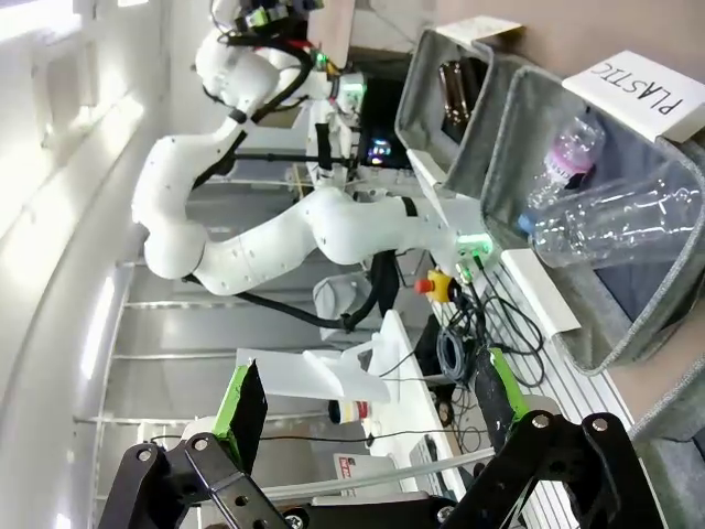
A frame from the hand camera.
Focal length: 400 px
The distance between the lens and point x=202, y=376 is 9.1 ft.
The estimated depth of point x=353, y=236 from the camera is 2.5 ft.
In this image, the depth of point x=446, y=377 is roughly 3.3 ft.
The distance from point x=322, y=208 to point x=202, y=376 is 7.9 ft.
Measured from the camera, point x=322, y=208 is 2.5 ft away.
